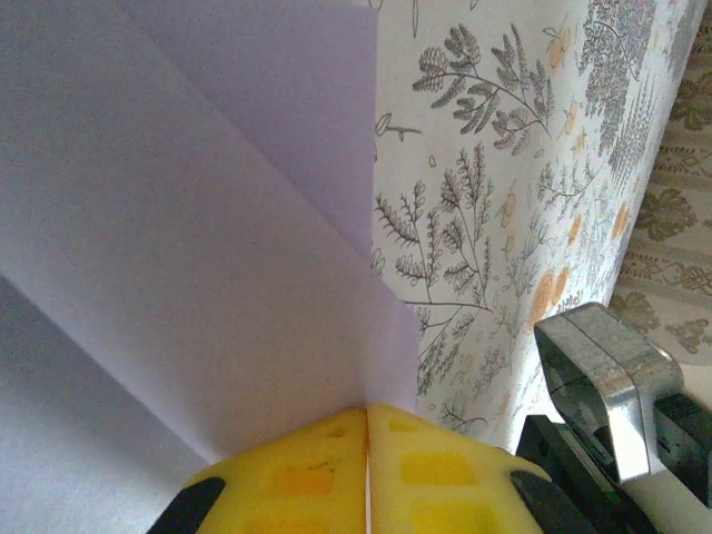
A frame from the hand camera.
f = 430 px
Input: Identify whichever of the surface at <533, 441> and the surface at <415, 195> lies farther from the camera.
Output: I think the surface at <533, 441>.
Input: What's the straight distance from the surface at <533, 441> over to the surface at <206, 91>?
Output: Just about 0.18 m.
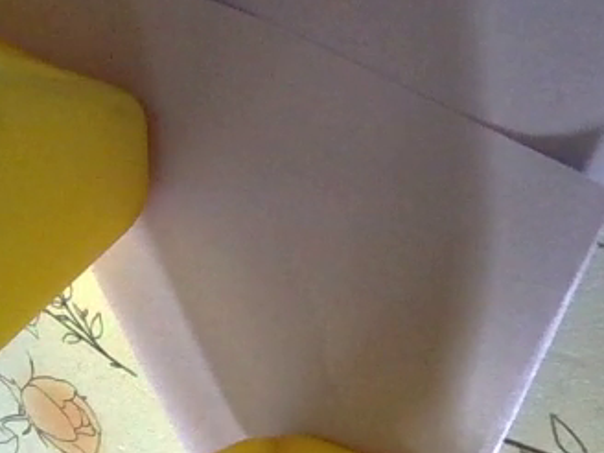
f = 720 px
Input: Identify whichever of the surface at <181, 288> and the surface at <56, 153> lies farther from the camera.
Output: I think the surface at <181, 288>.
Input: What's the straight distance from the surface at <603, 231> over to the surface at <470, 234>?
Output: Just about 0.01 m.
